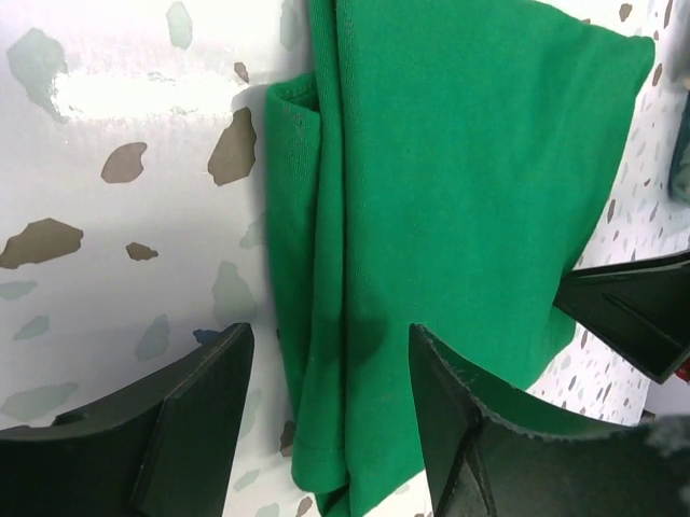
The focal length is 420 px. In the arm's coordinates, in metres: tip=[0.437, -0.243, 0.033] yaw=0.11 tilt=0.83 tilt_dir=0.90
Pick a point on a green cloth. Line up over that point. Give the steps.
Green cloth: pixel (446, 150)
Where the gripper would land: (327, 330)
Offset right in the picture ~ 0.060 m
Offset up in the picture ~ 0.061 m
Picture right, in the arm's axes = (cos(yaw), sin(yaw)) = (cos(0.11), sin(0.11)) = (0.994, 0.110)
Picture up, in the arm's axes = (-sin(yaw), cos(yaw)) = (-0.110, 0.994)
Move = offset right * picture right + offset up * picture up = 0.060 * (0.994, 0.110) + 0.061 * (-0.110, 0.994) = (0.053, 0.067) m
Goal = tip + move = (0.437, -0.243) + (0.053, 0.067) = (0.490, -0.176) m
Length of the move = sqrt(0.053**2 + 0.067**2) = 0.085 m
Already lined up (within 0.02 m)? 0.085 >= 0.02, so no
